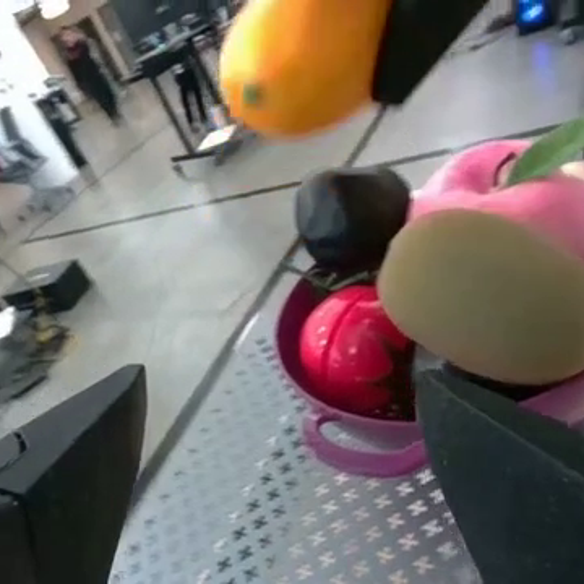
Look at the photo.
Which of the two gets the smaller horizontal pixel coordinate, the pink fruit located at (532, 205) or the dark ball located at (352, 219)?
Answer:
The dark ball.
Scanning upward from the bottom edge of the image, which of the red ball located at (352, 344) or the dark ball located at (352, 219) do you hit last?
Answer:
The dark ball.
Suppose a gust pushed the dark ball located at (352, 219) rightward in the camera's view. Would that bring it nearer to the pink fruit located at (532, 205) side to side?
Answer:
Yes.
